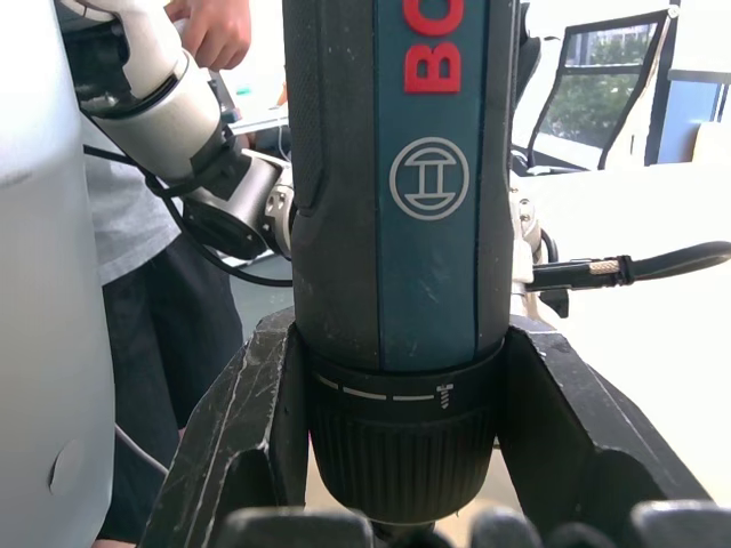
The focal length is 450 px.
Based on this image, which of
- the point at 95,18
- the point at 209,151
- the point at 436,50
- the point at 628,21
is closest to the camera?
the point at 436,50

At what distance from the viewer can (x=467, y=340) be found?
71 millimetres

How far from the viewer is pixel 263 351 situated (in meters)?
0.074

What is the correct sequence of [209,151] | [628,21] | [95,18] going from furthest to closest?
[628,21] → [209,151] → [95,18]

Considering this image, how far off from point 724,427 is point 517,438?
25.5cm

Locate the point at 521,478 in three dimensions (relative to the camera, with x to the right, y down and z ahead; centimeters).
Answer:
(2.7, 3.6, 7.5)

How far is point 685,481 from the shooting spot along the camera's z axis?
5.5cm

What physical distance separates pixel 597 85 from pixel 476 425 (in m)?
1.449

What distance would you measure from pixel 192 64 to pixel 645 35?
4.068ft

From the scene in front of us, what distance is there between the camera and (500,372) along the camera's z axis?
0.257 feet

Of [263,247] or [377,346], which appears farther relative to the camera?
[263,247]

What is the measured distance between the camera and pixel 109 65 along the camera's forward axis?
0.751 feet

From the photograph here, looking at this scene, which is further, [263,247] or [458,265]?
[263,247]

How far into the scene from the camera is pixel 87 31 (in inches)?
8.55

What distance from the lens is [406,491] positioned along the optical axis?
79 mm

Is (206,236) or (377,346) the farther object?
(206,236)

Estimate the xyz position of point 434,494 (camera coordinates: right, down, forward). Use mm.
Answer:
(13, 40, 80)

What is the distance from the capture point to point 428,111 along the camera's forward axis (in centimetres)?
6.2

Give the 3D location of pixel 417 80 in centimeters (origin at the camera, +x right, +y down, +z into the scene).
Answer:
(0.7, -2.6, 6.1)

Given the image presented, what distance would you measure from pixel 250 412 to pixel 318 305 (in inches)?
0.78

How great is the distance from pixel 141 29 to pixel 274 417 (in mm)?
243

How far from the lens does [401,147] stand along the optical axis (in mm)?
62
